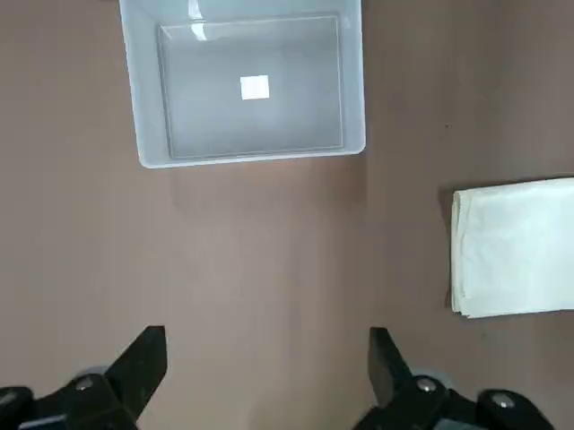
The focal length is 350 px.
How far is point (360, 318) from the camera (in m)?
0.636
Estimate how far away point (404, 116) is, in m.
0.584
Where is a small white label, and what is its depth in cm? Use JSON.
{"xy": [255, 87], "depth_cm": 57.6}
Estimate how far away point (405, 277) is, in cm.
62.6
